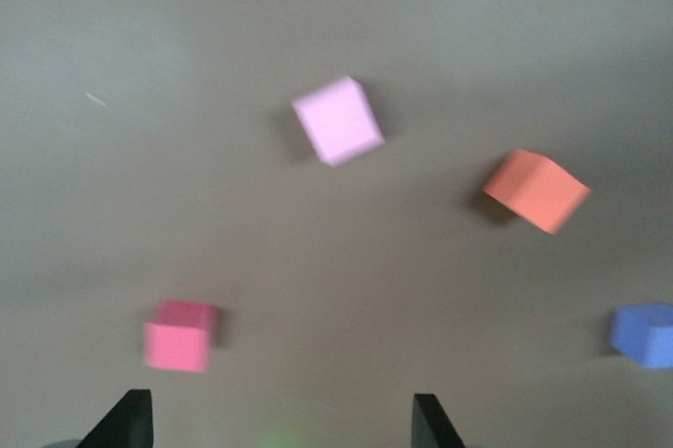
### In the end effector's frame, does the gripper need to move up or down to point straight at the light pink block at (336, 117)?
Up

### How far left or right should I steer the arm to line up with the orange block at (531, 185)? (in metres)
0.236 metres to the right

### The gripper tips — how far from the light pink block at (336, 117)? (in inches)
Roughly 12.6 inches

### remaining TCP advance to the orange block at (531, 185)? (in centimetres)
Roughly 29.8 centimetres

